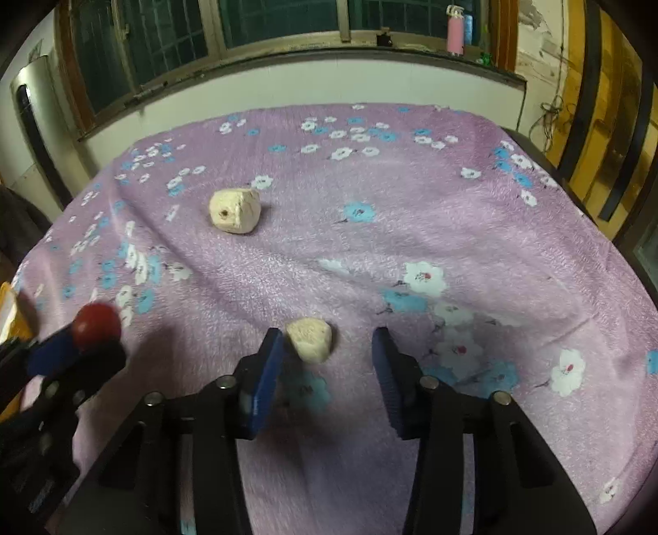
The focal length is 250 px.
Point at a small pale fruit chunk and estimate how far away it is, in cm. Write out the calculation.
Position in the image: (311, 340)
Edges: (309, 317), (309, 363)
Size in pixels = 363 - 317 = 46 px
True size ~ 2.2 cm
Depth = focal length * true size / size in pixels = 250 * 2.2 / 46 = 12.0 cm
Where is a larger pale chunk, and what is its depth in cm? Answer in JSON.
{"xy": [235, 210], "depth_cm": 15.4}
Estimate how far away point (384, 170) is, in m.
0.20
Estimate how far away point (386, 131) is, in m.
0.25
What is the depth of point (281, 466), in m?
0.08
